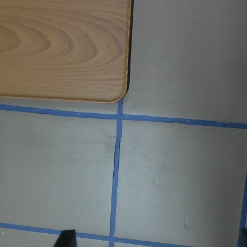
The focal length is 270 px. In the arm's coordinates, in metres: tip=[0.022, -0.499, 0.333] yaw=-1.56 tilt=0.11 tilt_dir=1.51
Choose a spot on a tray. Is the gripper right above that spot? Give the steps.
Tray: at (48, 46)
Going straight down, the gripper lands at: (162, 153)
Gap right in the picture ≈ -0.209 m
Gap up in the picture ≈ 0.194 m
Picture right, in the arm's axes = (cos(yaw), sin(yaw)) = (cos(-1.56), sin(-1.56)) = (0.011, -1.000)
Picture up, in the arm's axes = (-sin(yaw), cos(yaw)) = (1.000, 0.011)
Move = gap right × picture right + gap up × picture up = -0.209 × (0.011, -1.000) + 0.194 × (1.000, 0.011) = (0.192, 0.211) m
Goal = tip + move = (0.022, -0.499) + (0.192, 0.211) = (0.214, -0.288) m
Distance to move = √(0.192² + 0.211²) = 0.285 m
Lined up (within 0.02 m)? 0.285 ≥ 0.02, so no
